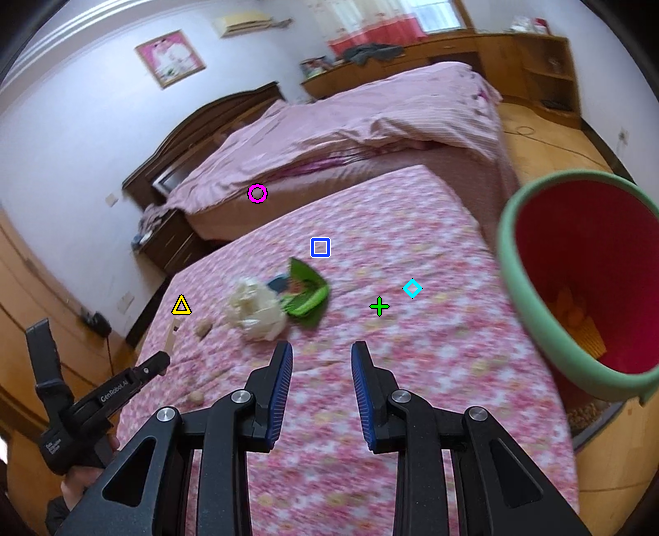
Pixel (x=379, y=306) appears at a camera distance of twenty-two centimetres.
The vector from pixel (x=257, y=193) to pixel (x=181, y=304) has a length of seventy-seven centimetres.
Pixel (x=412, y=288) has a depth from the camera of twenty-one centimetres.
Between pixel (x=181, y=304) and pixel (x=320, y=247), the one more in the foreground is pixel (x=320, y=247).
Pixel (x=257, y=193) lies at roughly one hundred five centimetres from the camera.
